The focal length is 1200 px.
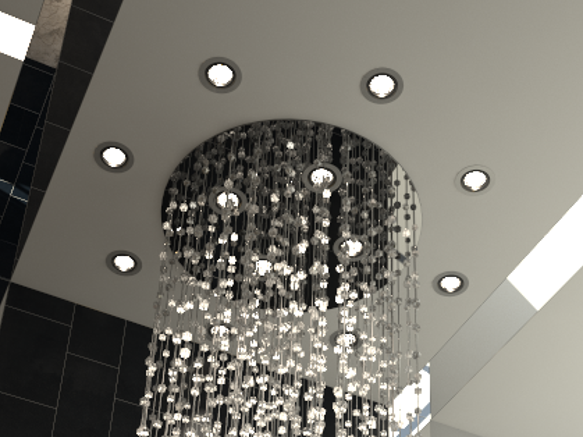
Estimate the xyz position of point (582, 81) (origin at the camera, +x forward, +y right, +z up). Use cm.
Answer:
(555, 127, 57)

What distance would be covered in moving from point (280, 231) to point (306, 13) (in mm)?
1255

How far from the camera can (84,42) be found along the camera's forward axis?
5509mm

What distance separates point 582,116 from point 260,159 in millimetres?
1482

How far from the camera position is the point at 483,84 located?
18.3ft

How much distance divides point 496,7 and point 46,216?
2.42 meters

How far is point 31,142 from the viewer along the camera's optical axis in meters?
5.91

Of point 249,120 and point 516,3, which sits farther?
point 249,120

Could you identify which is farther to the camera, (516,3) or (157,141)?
(157,141)

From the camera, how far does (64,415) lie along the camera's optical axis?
6.15m

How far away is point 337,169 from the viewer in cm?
593

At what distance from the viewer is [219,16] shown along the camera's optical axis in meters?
5.39

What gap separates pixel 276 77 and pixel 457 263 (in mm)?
1460

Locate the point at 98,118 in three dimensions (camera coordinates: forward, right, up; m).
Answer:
(5.79, -0.89, 0.44)

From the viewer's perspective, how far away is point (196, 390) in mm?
4982

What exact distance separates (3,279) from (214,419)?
1393 millimetres

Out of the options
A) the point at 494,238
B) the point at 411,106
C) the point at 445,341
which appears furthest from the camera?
the point at 445,341

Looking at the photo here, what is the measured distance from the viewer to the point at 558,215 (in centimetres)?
609

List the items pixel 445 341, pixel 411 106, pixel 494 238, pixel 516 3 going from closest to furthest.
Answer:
pixel 516 3
pixel 411 106
pixel 494 238
pixel 445 341

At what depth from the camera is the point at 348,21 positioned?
5.39m

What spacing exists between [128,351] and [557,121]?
8.38 feet

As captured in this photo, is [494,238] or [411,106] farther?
[494,238]

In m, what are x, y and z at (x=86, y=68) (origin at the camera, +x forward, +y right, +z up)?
(5.60, -0.90, 0.63)
